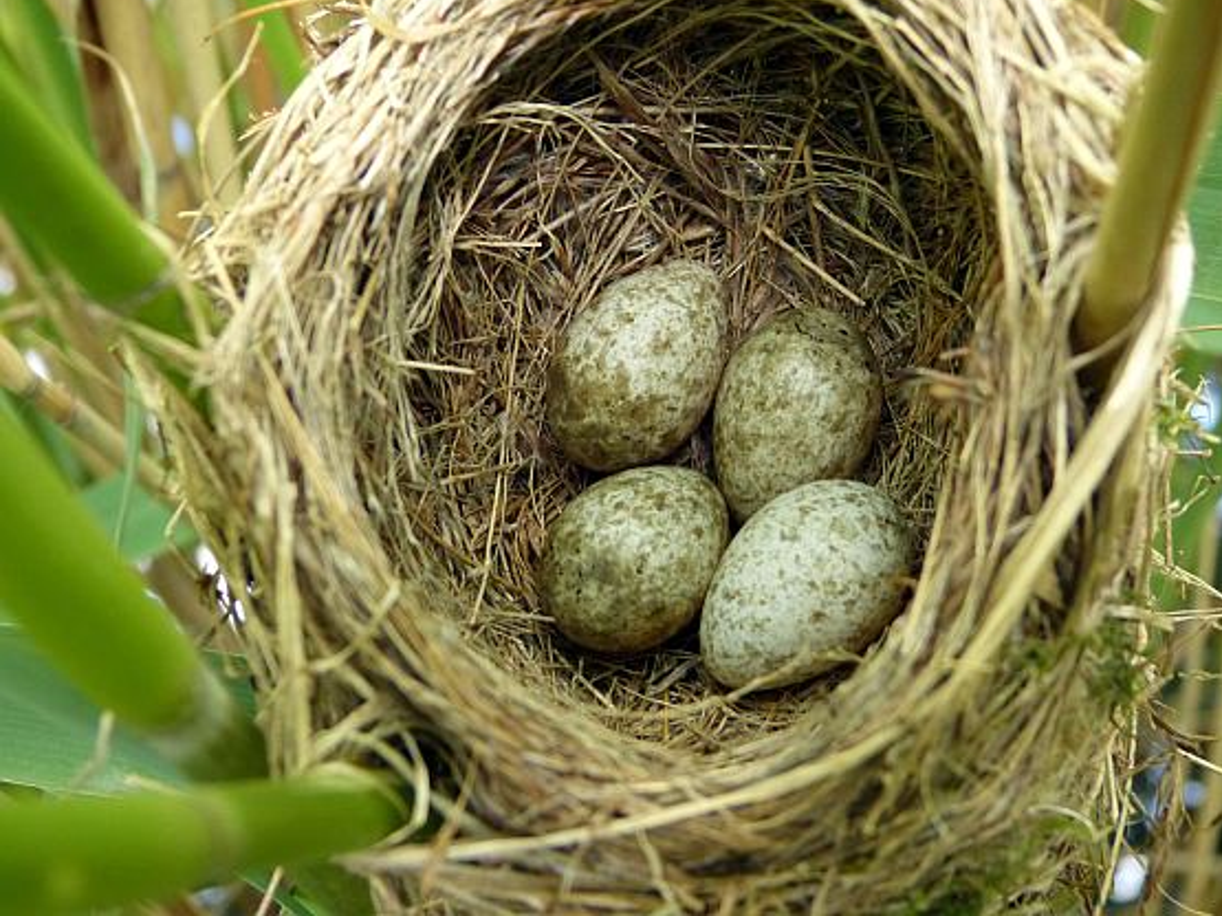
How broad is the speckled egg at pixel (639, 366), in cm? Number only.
1.4

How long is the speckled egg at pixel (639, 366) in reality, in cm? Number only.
2.0

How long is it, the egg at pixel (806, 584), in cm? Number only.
2.0

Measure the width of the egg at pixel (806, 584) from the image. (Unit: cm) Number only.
1.4

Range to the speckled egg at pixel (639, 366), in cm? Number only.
19.7

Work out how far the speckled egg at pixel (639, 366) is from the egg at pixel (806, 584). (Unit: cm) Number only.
2.8

